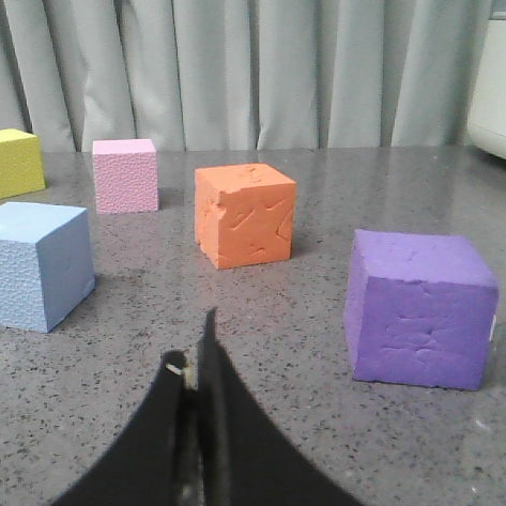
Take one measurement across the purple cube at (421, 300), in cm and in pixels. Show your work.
Physical size: about 7.9 cm
Edge pixels: (414, 384), (427, 235)
Size in pixels = sqrt((427 - 414)^2 + (384 - 235)^2) = 150 px
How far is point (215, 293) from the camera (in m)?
0.36
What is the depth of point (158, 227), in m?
0.47
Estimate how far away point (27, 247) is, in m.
0.30
